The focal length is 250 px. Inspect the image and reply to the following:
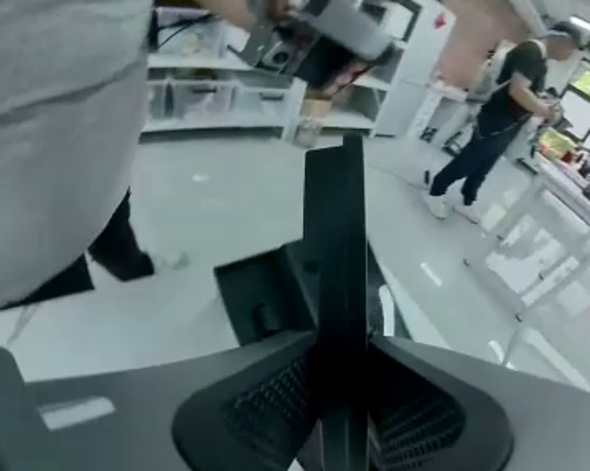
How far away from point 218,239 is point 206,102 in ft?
3.483

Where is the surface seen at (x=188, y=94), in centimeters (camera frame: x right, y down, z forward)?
(-74.0, -91.2, 150.0)

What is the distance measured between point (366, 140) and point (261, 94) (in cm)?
131.6

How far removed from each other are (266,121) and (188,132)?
2.063 ft

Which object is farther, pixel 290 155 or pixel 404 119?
pixel 404 119

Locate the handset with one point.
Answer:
(335, 216)

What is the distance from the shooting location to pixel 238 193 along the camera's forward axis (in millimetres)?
1521

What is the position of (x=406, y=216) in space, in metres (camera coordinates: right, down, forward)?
(0.811, -0.135, 1.695)

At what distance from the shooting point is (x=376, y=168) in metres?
2.070

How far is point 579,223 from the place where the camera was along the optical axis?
773 mm

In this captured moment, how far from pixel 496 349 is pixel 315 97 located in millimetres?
2311

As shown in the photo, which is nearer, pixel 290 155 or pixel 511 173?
pixel 290 155

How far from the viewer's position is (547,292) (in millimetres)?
971

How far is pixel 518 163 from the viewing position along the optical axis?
3586mm

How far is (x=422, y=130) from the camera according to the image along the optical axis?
2874mm

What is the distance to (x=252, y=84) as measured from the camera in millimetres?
1578

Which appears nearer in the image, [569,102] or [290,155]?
[290,155]

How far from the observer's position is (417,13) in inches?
61.92
